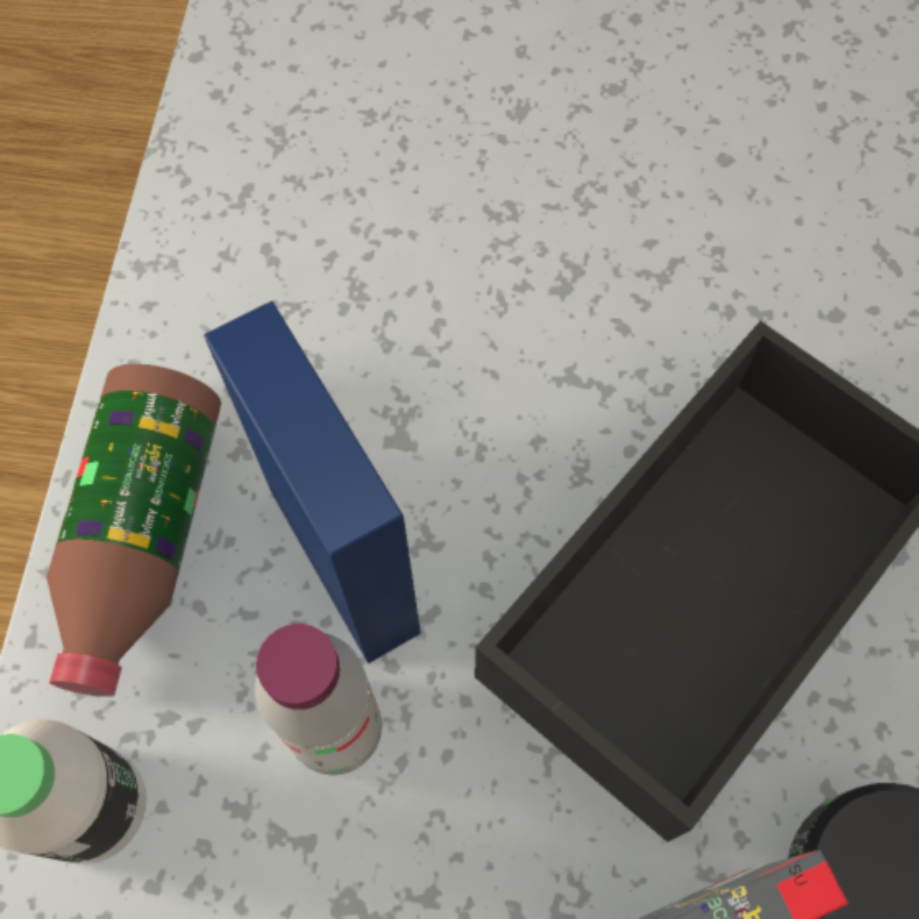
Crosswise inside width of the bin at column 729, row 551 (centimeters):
10.5
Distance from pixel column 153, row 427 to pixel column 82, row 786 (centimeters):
17.3
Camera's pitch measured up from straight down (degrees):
23
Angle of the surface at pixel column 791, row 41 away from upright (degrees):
90
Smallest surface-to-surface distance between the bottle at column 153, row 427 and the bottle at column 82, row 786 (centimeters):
2.1
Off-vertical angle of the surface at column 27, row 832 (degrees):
32
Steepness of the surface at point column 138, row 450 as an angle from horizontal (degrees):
12
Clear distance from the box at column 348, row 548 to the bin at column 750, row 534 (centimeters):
3.4
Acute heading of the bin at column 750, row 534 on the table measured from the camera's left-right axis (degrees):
49
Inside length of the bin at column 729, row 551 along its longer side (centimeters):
20.6
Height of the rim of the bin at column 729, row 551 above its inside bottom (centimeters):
5.6
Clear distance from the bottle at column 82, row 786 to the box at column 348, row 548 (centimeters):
11.8
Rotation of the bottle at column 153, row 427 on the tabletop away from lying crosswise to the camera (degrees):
82
